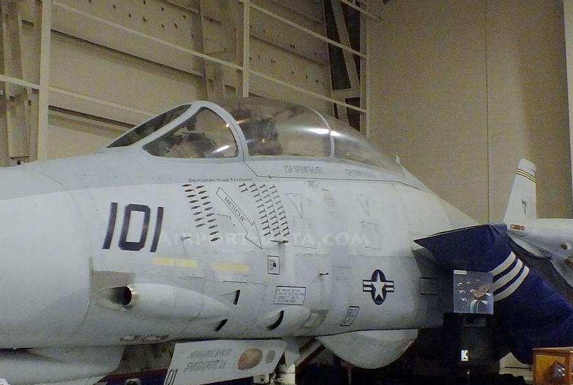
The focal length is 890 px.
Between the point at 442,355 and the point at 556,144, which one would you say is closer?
the point at 442,355

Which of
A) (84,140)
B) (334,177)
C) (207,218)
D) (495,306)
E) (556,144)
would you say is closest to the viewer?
(207,218)

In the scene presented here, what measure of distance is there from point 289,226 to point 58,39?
7.93 metres

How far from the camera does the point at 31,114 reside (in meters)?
11.6

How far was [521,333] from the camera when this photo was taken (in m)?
7.96

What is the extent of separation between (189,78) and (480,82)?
5.99 meters

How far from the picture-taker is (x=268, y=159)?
5940 millimetres

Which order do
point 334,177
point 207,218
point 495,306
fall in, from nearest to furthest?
1. point 207,218
2. point 334,177
3. point 495,306

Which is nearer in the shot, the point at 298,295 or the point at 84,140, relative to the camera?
the point at 298,295

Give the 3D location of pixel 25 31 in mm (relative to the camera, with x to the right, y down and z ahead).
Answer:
(-3550, -2183, 12133)

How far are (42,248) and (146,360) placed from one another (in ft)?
4.80

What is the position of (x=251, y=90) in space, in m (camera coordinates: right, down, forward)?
(-0.62, -1.82, 16.00)

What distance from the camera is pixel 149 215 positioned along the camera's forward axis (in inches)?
192

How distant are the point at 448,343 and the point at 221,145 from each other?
3.06 meters

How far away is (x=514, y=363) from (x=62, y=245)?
13792 mm

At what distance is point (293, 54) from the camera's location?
693 inches

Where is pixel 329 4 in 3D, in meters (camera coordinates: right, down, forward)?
(0.90, -3.90, 18.84)

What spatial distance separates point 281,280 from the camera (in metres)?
5.55

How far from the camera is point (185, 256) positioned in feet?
16.4

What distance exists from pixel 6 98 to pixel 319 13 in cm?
861

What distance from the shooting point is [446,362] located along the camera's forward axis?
7961mm

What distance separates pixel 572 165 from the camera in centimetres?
1608

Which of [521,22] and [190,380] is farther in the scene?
[521,22]
